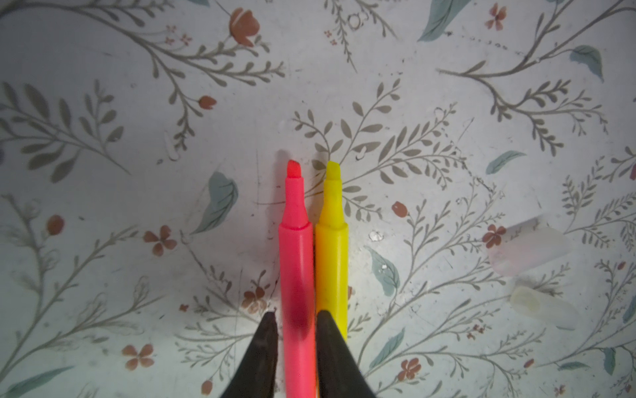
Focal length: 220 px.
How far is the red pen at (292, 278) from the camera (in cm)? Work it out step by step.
Physical span ~ 1.5 cm
Edges: (280, 279), (313, 278)
Apparent span = sqrt((313 - 280)**2 + (279 - 278)**2) = 33 px
Depth = focal length * physical span / apparent span = 220 * 1.5 / 33 = 10.0 cm
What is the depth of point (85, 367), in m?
0.10
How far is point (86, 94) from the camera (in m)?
0.08
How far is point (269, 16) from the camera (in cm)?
8.7
